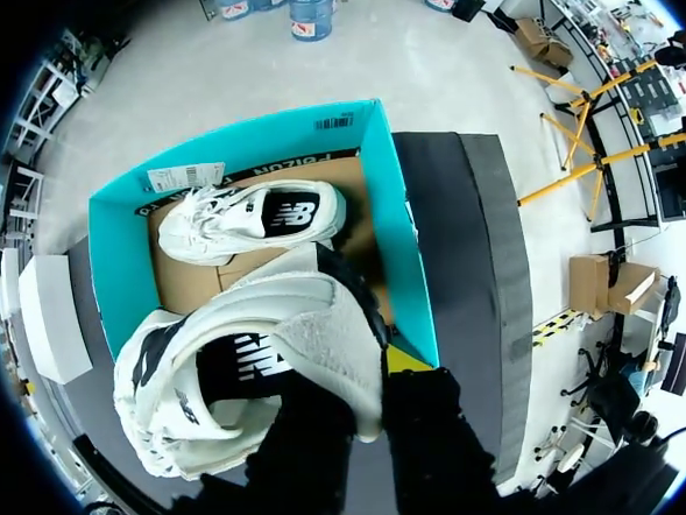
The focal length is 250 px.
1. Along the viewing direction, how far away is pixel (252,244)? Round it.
around 26 centimeters
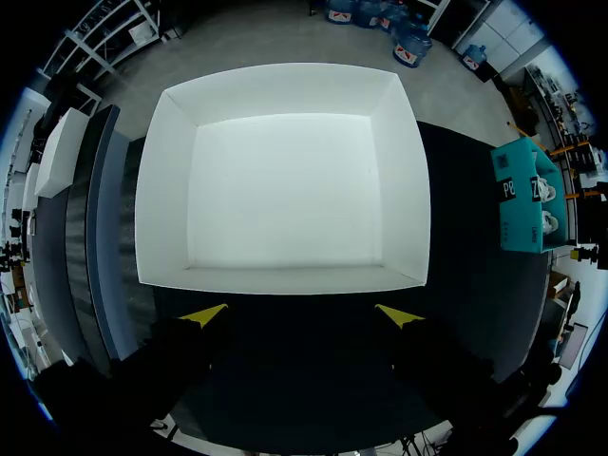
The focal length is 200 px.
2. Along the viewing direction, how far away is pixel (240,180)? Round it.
around 34 centimeters
